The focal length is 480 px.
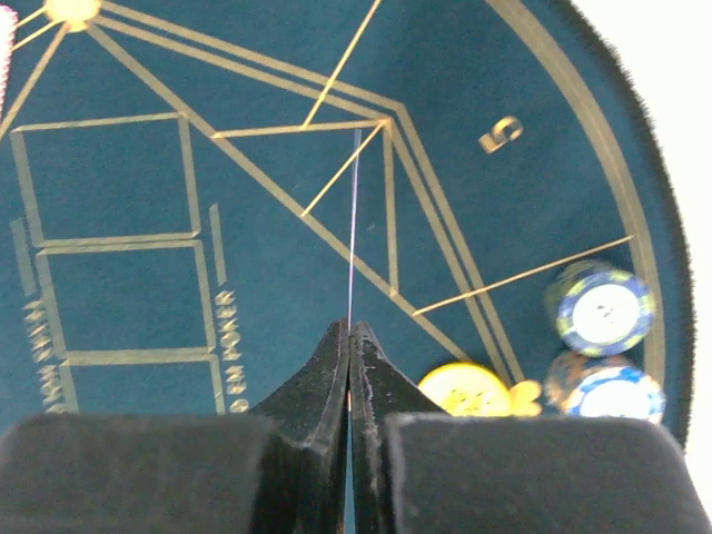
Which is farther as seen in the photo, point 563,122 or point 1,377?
point 1,377

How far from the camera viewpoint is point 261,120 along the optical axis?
9.05 inches

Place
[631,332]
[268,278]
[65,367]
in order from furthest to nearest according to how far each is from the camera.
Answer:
[65,367], [268,278], [631,332]

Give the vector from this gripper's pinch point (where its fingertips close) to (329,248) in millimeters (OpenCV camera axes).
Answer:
(-11, -29, 92)

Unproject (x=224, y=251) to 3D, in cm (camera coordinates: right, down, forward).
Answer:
(-6.7, -0.8, 24.5)

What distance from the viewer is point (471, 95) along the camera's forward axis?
0.723 ft

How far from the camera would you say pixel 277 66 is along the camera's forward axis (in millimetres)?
224

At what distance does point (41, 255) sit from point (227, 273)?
4.00 inches

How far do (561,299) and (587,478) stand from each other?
204 millimetres

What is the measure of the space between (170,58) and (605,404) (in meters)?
0.255

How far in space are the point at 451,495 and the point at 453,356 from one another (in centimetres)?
22.5

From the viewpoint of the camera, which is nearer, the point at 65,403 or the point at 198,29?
the point at 198,29

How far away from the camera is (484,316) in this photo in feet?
0.795

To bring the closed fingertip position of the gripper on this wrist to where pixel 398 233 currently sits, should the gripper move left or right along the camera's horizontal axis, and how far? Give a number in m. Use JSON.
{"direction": "right", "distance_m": 0.023}

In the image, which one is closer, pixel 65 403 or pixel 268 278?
pixel 268 278

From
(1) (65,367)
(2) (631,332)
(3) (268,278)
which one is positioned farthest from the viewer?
(1) (65,367)

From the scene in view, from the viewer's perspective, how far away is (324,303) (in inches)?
9.73

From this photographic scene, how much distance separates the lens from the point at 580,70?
21.5 cm

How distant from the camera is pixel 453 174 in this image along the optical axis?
228mm

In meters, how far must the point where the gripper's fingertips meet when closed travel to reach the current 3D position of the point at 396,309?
0.099

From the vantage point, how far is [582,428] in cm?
3.3

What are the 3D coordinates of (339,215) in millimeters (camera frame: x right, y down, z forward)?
(-8, -25, 237)

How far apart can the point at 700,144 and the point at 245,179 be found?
0.700 ft

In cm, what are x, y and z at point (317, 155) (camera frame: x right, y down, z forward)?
(-1.8, -5.4, 23.1)

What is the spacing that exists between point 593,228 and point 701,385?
10.2 centimetres

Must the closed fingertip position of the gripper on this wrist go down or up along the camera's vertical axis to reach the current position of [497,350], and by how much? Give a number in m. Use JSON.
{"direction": "down", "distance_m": 0.023}

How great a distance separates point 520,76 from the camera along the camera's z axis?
217mm
